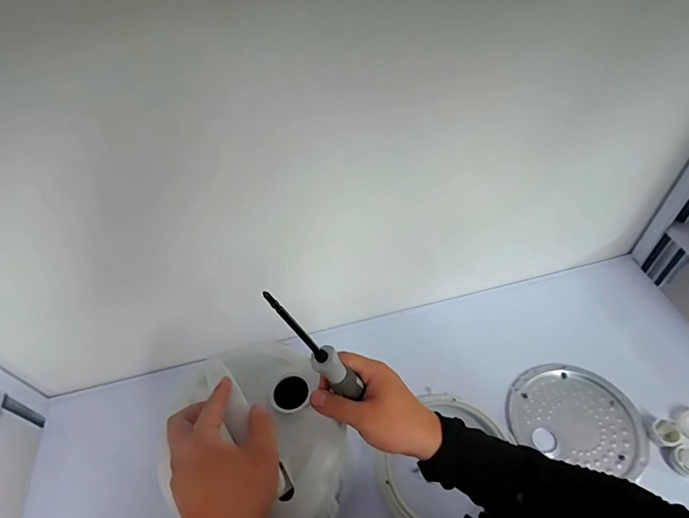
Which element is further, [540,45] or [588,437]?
[540,45]

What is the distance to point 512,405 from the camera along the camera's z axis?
648mm

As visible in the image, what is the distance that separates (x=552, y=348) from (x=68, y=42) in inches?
39.79

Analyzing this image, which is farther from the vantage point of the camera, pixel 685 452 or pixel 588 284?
pixel 588 284

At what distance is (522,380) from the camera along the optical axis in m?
0.672

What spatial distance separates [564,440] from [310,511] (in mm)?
410

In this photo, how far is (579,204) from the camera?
81.8 centimetres

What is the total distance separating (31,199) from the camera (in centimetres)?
62.3

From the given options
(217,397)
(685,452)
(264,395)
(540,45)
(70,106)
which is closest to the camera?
(217,397)

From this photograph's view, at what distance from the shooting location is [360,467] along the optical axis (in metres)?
0.596

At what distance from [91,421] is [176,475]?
49.8 cm

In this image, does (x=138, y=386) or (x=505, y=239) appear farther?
(x=505, y=239)

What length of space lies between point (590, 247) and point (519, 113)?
307 mm

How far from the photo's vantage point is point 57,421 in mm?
717

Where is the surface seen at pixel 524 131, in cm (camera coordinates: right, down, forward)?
(35.4, -25.1, 82.0)

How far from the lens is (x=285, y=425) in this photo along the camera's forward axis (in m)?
0.445

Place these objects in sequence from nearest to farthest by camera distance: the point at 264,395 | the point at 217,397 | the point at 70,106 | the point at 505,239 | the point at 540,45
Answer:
the point at 217,397 → the point at 264,395 → the point at 70,106 → the point at 540,45 → the point at 505,239

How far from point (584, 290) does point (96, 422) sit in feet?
3.070

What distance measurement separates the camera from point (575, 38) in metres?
0.697

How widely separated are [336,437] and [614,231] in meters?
0.690

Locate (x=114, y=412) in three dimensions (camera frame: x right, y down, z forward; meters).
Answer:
(-0.419, 0.280, 0.763)

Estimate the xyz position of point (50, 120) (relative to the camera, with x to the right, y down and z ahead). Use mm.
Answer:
(-429, -202, 612)

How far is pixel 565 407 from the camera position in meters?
0.643
